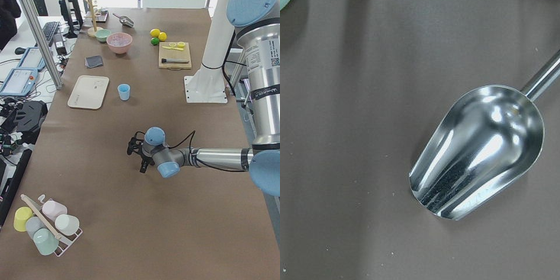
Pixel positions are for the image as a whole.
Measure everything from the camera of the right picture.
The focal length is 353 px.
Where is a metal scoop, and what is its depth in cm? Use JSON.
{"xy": [479, 152], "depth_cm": 36.0}
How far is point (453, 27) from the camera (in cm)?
39.5
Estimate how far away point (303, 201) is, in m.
0.39
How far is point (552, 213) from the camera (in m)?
0.38
